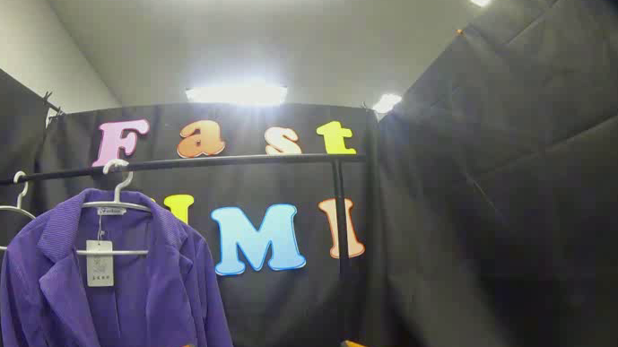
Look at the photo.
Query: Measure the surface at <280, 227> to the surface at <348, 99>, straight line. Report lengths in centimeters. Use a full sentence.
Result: The Euclidean distance from the surface at <280, 227> to the surface at <348, 99> measures 287.3 cm.
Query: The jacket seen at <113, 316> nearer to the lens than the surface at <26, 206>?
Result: Yes
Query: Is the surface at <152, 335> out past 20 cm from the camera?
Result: Yes
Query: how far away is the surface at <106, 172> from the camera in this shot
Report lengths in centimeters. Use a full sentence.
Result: In this image, the depth of the surface at <106, 172> is roughly 42.1 cm.
